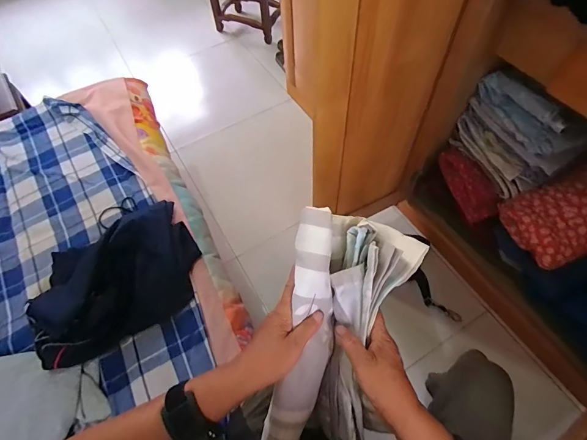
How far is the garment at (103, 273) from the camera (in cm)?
66.5
